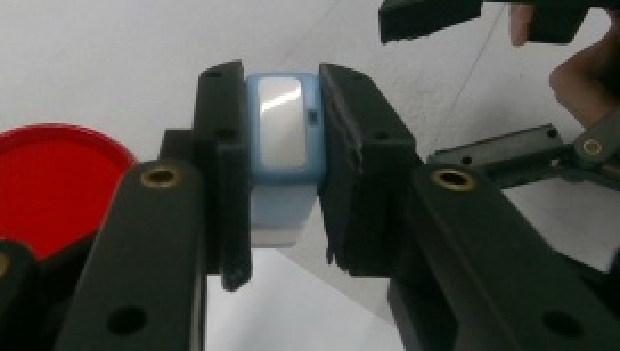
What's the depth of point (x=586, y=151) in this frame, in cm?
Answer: 16.4cm, roughly.
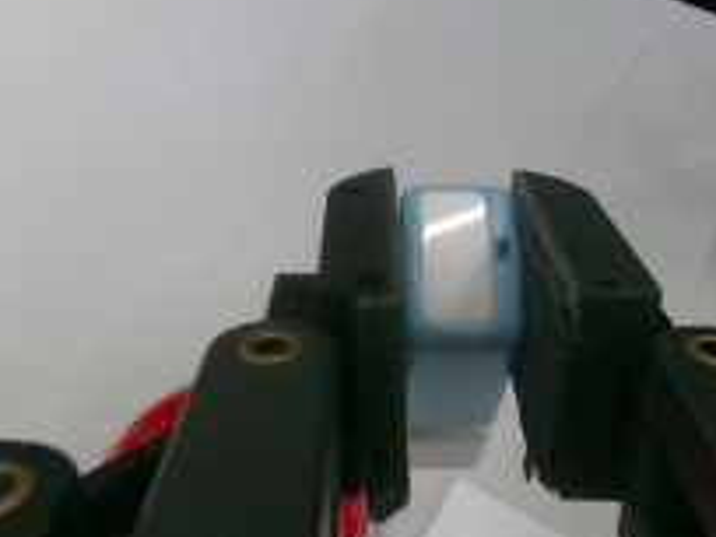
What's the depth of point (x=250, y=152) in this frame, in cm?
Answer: 32.5cm, roughly.
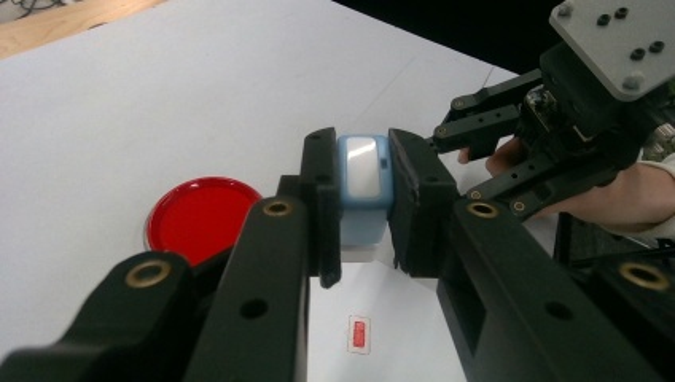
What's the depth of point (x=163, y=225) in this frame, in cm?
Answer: 21.9cm, roughly.
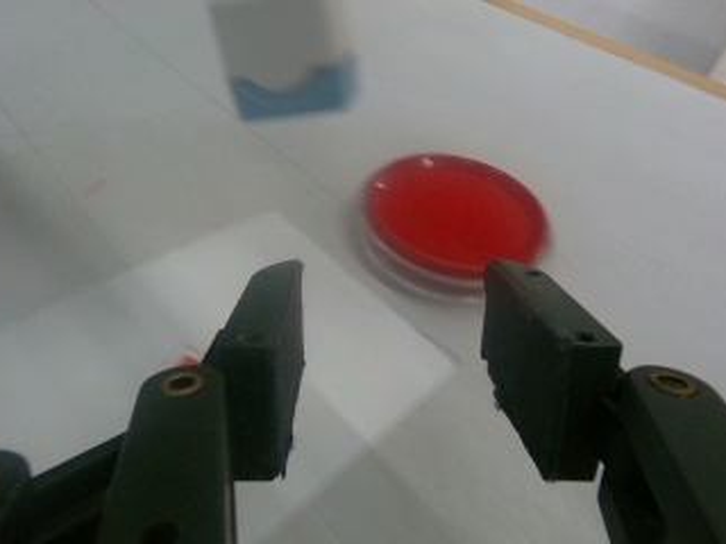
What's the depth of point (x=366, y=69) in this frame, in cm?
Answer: 31.7cm, roughly.
